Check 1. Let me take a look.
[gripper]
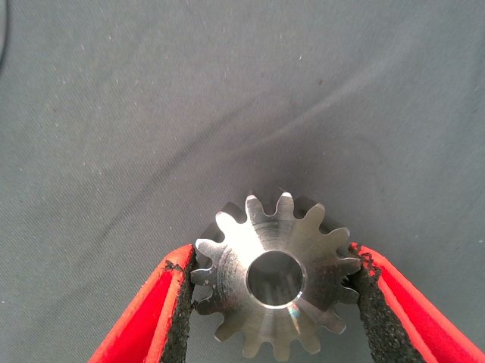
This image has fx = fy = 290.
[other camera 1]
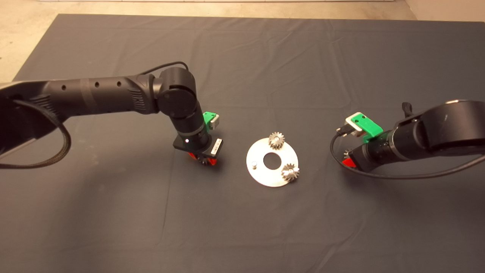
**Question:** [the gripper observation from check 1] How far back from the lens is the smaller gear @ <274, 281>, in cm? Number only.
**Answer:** 8.2

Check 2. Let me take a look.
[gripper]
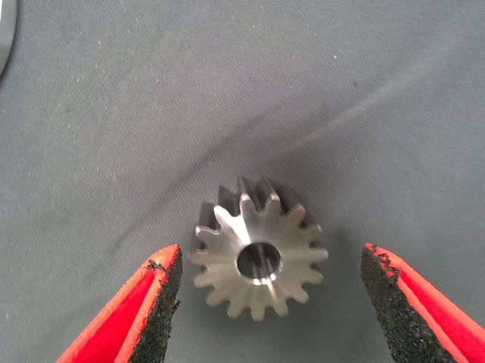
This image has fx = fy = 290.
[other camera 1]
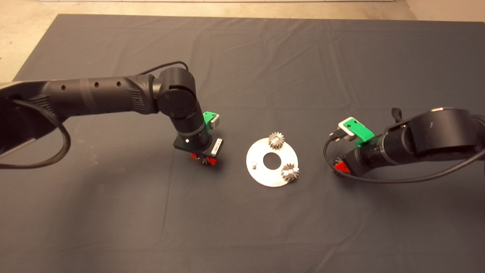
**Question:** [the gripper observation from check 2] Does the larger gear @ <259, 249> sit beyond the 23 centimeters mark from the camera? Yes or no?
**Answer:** no

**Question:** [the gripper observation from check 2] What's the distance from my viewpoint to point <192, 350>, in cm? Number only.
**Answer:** 14.2

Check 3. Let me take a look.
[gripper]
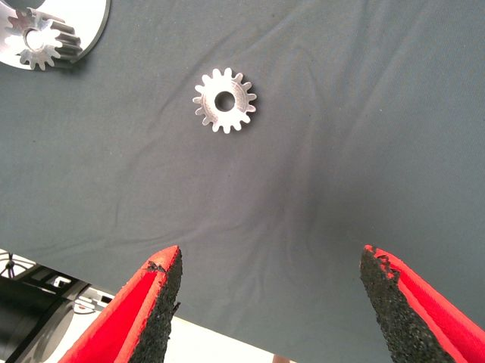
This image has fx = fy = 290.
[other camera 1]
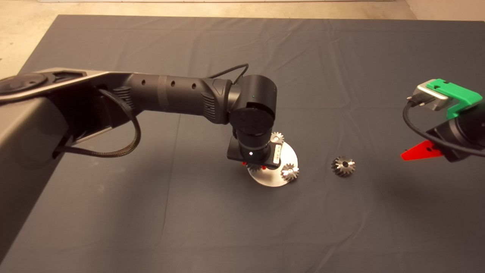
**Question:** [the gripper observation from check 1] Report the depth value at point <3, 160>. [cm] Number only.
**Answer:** 12.6

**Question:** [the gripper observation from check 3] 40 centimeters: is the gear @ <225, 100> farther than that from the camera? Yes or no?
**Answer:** no

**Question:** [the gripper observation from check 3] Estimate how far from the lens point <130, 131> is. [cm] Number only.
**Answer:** 26.4

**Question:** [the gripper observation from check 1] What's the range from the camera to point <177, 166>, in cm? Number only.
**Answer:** 13.1

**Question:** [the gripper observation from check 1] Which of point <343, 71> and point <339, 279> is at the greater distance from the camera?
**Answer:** point <343, 71>

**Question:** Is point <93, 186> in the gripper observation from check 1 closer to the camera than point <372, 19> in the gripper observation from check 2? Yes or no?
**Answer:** no

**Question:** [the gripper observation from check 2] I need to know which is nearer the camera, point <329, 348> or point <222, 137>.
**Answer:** point <222, 137>

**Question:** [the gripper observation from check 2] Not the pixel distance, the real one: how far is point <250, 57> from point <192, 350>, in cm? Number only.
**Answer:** 13.8

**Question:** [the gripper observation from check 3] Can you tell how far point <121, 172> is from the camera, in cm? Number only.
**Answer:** 27.7

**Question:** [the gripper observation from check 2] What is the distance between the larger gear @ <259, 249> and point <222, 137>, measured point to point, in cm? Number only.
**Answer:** 4.7

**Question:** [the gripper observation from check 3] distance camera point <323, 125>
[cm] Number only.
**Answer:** 25.6

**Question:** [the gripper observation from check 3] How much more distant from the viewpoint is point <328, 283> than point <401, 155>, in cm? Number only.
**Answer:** 4.5

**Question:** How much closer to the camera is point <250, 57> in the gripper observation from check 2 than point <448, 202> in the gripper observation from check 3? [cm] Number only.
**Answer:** 16.1

